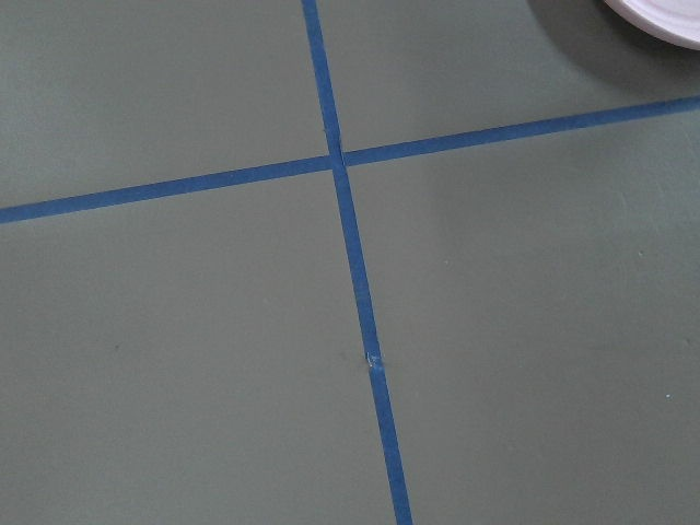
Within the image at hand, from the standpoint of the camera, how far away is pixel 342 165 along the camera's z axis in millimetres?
343

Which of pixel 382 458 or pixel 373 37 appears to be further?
pixel 373 37

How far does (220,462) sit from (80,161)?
217 mm

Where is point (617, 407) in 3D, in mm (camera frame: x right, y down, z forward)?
(175, 93, 333)

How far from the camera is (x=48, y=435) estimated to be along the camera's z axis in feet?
1.05

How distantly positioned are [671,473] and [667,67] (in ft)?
0.91

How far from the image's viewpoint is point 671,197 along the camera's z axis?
349 millimetres

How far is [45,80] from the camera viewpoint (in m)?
0.34

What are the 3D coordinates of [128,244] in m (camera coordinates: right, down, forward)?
(-0.145, -0.014, 0.333)

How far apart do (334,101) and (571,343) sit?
0.747 ft

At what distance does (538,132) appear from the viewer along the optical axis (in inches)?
13.80

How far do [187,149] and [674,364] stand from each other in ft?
1.17

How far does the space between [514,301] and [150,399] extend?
245mm

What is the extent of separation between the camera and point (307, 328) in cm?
33.2

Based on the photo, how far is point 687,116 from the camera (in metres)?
0.36

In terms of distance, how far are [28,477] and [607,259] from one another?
39.9 centimetres

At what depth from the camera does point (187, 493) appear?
0.32 m

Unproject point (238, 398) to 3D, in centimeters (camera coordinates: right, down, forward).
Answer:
(-7.1, 8.5, 32.5)

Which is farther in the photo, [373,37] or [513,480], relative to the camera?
[373,37]

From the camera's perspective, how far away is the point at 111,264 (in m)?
0.33
